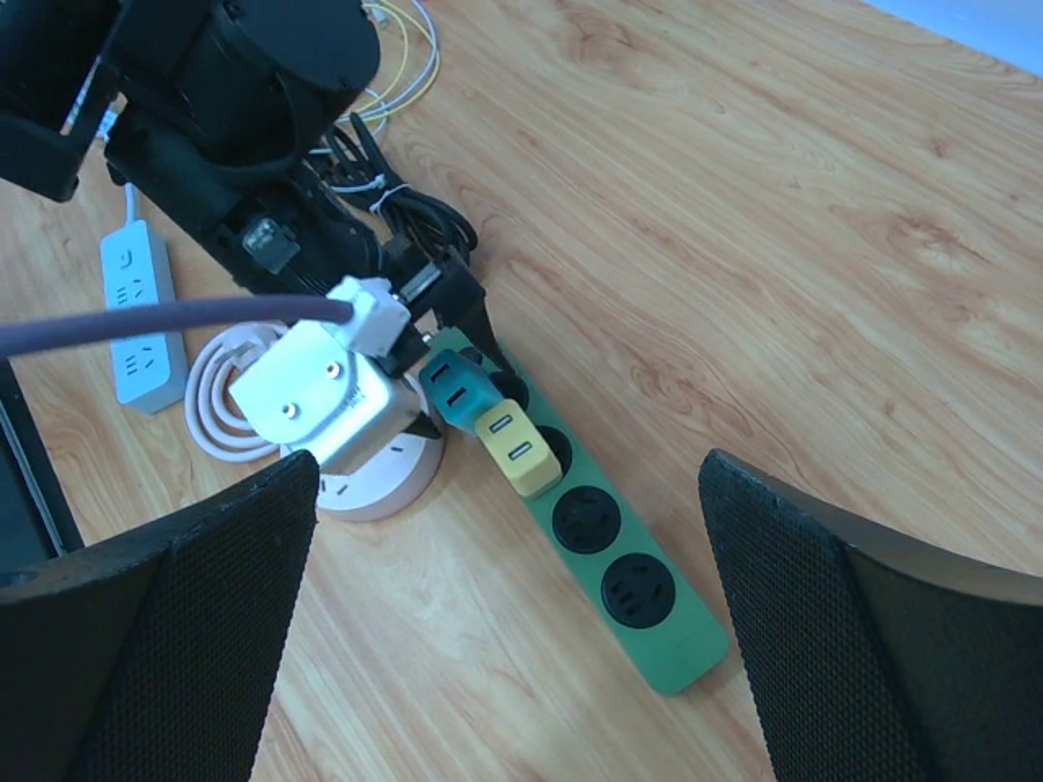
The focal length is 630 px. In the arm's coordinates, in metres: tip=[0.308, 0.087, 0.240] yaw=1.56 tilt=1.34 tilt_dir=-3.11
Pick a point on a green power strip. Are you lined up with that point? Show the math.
Green power strip: pixel (675, 650)
Spot straight below the gripper: (589, 608)
Offset right in the image ≈ 0.042 m
Offset up in the image ≈ -0.025 m
Image right, in the arm's axes = (cos(yaw), sin(yaw)) = (cos(1.56), sin(1.56)) = (0.011, 1.000)
Image up, in the arm's axes = (-sin(yaw), cos(yaw)) = (-1.000, 0.011)
Move = offset right · image right + offset up · image up = 0.042 · (0.011, 1.000) + (-0.025) · (-1.000, 0.011) = (0.025, 0.042) m
New position = tip + move = (0.308, 0.087) + (0.025, 0.042) = (0.333, 0.129) m
Length of the move = √(0.025² + 0.042²) = 0.049 m
Lined up (within 0.02 m)? 0.049 ≥ 0.02, so no
